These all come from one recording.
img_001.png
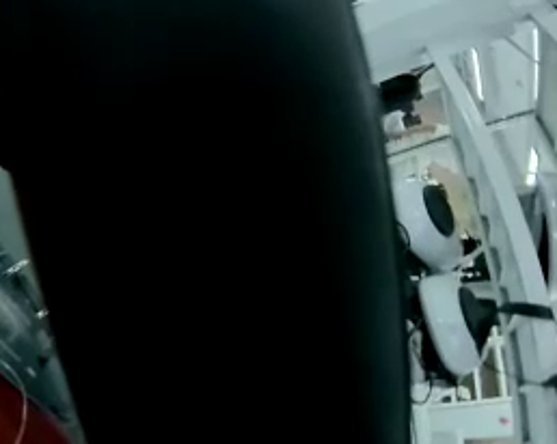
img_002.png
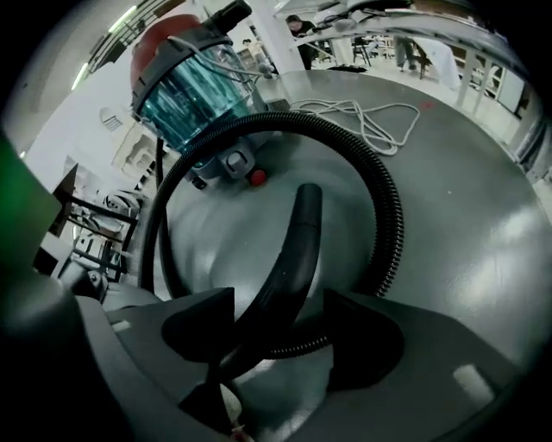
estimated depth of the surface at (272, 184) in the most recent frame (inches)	12.0
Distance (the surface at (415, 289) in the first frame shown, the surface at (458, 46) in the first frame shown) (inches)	40.2
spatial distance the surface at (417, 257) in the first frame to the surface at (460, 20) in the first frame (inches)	37.0
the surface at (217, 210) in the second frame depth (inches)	14.0
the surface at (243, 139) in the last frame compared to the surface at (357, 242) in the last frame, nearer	surface at (357, 242) in the last frame
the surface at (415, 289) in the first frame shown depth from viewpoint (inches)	34.4
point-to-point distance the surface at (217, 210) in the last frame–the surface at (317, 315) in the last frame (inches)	13.6
